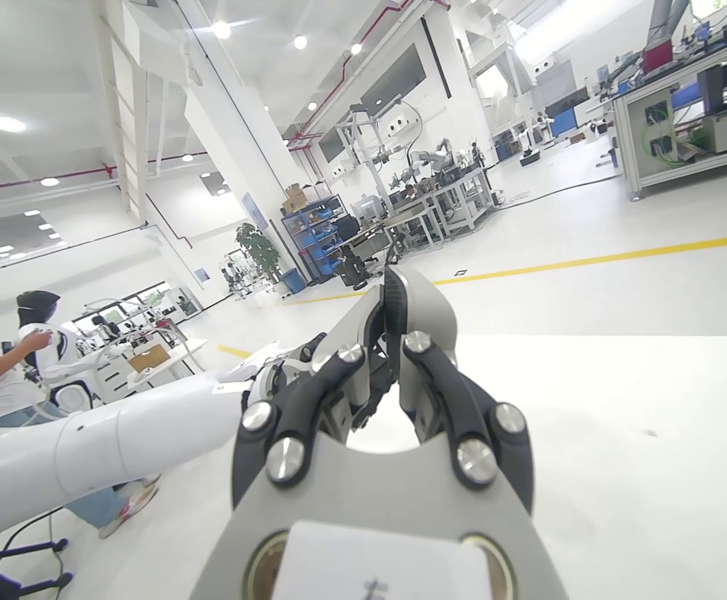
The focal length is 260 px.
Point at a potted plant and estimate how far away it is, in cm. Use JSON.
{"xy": [256, 246], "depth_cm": 474.5}
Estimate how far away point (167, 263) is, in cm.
627.6
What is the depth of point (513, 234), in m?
2.864
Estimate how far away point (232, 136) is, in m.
3.875
